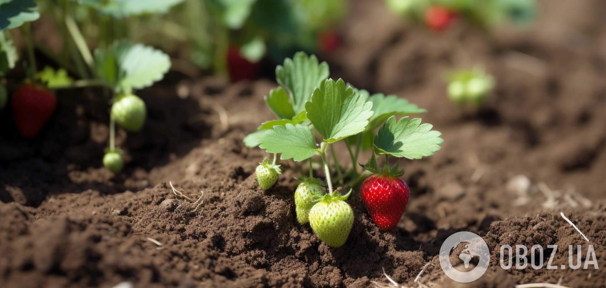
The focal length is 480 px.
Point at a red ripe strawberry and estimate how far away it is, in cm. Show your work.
Pixel: (384, 194)
Edges: (373, 151), (390, 228)
Size in pixels = √((390 − 373)² + (228 − 151)²) = 79 px
Physical size ≈ 4.3 cm
Depth = focal length × physical size / size in pixels = 480 × 4.3 / 79 = 26.1 cm
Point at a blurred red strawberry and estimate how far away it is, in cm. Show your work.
Pixel: (32, 108)
Edges: (25, 137), (38, 86)
Size in pixels = √((38 − 25)² + (137 − 86)²) = 53 px
Physical size ≈ 3.4 cm
Depth = focal length × physical size / size in pixels = 480 × 3.4 / 53 = 30.8 cm
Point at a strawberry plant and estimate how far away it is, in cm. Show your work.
Pixel: (335, 127)
Edges: (277, 66), (400, 216)
Size in pixels = √((400 − 277)² + (216 − 66)²) = 194 px
Physical size ≈ 10.5 cm
Depth = focal length × physical size / size in pixels = 480 × 10.5 / 194 = 26.0 cm
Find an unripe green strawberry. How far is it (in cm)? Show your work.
Pixel: (332, 219)
Edges: (331, 246), (334, 191)
Size in pixels = √((334 − 331)² + (246 − 191)²) = 55 px
Physical size ≈ 2.8 cm
Depth = focal length × physical size / size in pixels = 480 × 2.8 / 55 = 24.4 cm
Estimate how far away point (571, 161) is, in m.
0.438
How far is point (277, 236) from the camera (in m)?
0.267
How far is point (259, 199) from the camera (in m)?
0.269
